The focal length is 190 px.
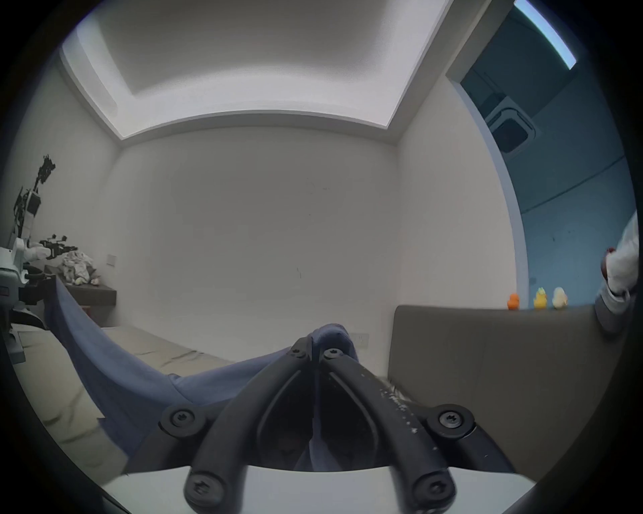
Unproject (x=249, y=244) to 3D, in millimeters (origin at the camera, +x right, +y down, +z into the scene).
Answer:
(-458, -85, 1157)

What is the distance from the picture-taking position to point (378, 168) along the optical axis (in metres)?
1.35

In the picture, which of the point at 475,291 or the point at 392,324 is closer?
the point at 475,291

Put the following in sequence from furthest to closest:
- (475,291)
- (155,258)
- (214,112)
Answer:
(214,112) > (155,258) > (475,291)

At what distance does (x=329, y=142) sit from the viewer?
1360mm

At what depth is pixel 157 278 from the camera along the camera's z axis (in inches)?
41.25

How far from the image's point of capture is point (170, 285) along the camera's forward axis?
3.451ft

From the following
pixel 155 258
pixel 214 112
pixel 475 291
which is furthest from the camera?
pixel 214 112

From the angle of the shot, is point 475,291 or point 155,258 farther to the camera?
point 155,258

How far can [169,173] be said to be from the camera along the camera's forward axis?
1.20 meters

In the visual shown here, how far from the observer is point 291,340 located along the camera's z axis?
107.5 cm

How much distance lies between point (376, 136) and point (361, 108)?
10.88 inches

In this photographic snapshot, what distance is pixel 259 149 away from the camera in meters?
1.29

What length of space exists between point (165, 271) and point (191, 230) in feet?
1.20

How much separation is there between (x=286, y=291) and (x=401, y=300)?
2.446 ft

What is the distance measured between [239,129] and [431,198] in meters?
1.60

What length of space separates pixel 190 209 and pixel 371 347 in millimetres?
1591

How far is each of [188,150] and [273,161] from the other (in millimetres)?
870

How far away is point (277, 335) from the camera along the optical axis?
1074 mm

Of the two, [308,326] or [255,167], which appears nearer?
[308,326]

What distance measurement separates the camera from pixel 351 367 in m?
0.08

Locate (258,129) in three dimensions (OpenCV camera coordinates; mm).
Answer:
(-542, -1107, 1335)

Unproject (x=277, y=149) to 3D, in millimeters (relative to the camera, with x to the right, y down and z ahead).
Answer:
(-349, -846, 1306)
